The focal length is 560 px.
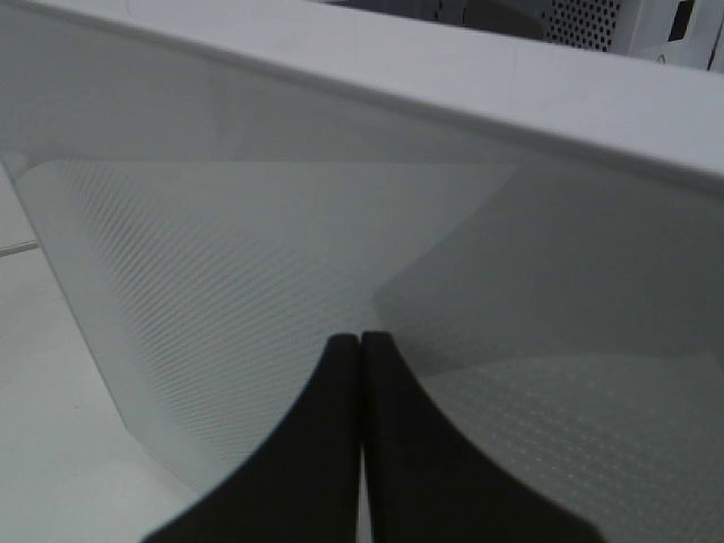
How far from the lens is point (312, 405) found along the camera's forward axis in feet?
0.290

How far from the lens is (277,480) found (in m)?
0.069

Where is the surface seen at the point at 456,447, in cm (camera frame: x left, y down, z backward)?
(-1.3, 2.7, -7.7)

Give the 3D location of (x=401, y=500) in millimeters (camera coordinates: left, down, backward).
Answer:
(-5, 29, -64)

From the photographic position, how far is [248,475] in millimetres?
71

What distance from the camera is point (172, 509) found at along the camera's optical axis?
1.016 feet

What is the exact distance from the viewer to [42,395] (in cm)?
37.9

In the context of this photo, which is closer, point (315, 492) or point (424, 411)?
point (315, 492)

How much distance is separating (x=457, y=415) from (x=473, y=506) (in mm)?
68

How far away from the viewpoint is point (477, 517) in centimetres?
6.0

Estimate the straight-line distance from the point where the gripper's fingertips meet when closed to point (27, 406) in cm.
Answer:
34.1

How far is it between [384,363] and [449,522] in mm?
44

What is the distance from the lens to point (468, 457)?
74 millimetres

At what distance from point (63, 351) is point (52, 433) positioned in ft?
0.243

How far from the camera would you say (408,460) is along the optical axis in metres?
0.073

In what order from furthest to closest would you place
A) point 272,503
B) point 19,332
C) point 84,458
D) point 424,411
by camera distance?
point 19,332 > point 84,458 > point 424,411 > point 272,503

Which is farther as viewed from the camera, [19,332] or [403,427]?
[19,332]

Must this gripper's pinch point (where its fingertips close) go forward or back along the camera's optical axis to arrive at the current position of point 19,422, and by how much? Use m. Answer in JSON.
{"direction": "forward", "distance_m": 0.242}

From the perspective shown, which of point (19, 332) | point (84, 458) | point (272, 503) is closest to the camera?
point (272, 503)

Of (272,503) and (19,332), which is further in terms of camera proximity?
(19,332)

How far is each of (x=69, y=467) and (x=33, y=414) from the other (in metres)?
0.056

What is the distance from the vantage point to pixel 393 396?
0.091 metres

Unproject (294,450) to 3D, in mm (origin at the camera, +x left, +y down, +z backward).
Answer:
(9, 28, -76)

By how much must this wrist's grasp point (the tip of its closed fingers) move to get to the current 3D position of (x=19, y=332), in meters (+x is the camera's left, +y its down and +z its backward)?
(0.260, 0.033, -0.310)
